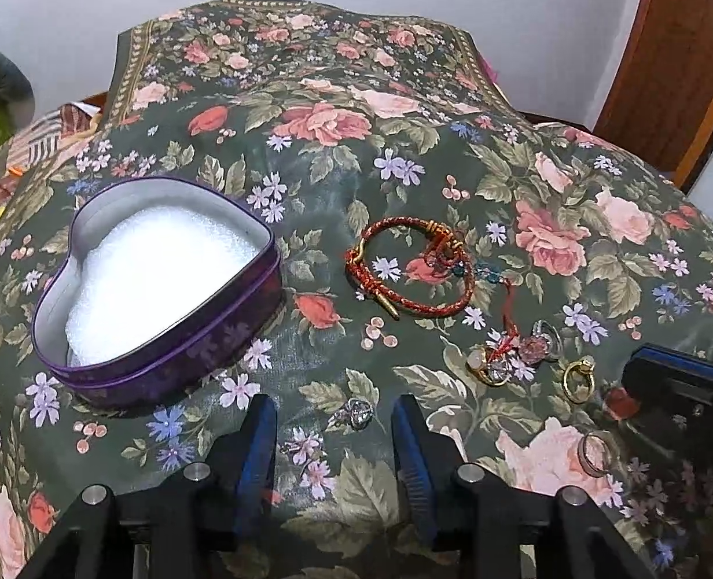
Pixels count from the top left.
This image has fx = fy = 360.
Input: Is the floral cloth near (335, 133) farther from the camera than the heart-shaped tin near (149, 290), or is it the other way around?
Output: the floral cloth
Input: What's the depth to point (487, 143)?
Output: 219 millimetres
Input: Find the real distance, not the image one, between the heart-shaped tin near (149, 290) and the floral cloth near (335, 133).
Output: 136 millimetres
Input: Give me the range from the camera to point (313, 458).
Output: 108 millimetres
